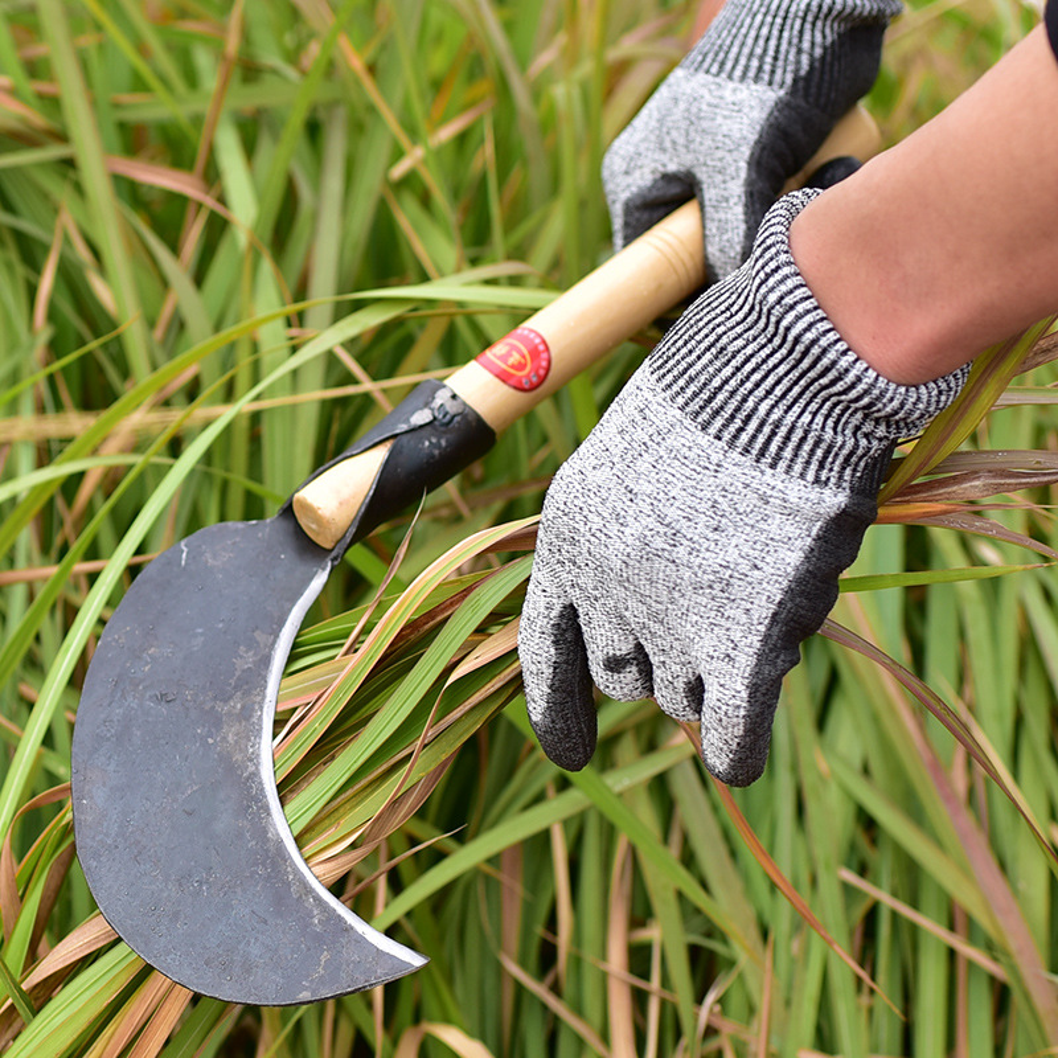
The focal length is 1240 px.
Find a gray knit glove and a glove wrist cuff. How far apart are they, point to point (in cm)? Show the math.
Gray knit glove: pixel (713, 517), depth ≈ 40.9 cm
Glove wrist cuff: pixel (790, 373), depth ≈ 40.0 cm
Difference in the image plane ≈ 5.2 cm
Depth difference = 40.9 - 40.0 = 0.9 cm
Distance = √(difference in the image plane² + depth difference²) = √(5.2² + 0.9²) = 5.3 cm
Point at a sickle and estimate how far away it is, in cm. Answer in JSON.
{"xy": [230, 656], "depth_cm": 46.6}
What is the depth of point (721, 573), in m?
0.407
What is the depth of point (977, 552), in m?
0.624
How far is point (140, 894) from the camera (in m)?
0.429
